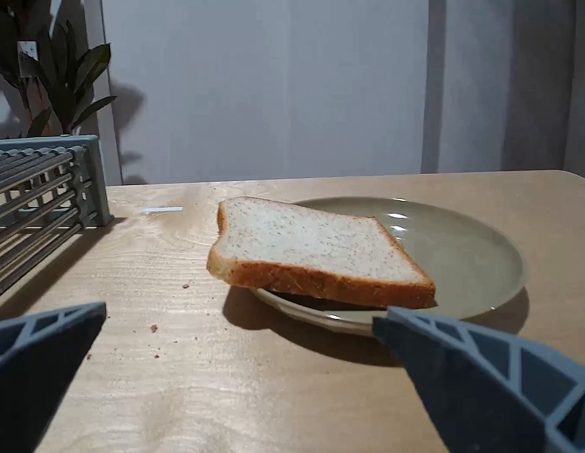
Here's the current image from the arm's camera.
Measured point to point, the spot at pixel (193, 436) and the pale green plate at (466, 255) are 0.7 ft apart.
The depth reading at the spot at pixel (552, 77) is 6.0 ft.
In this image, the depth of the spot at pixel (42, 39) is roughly 4.3 ft.
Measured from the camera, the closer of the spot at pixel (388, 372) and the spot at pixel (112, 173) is the spot at pixel (388, 372).
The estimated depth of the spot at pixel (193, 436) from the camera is 0.6 ft.
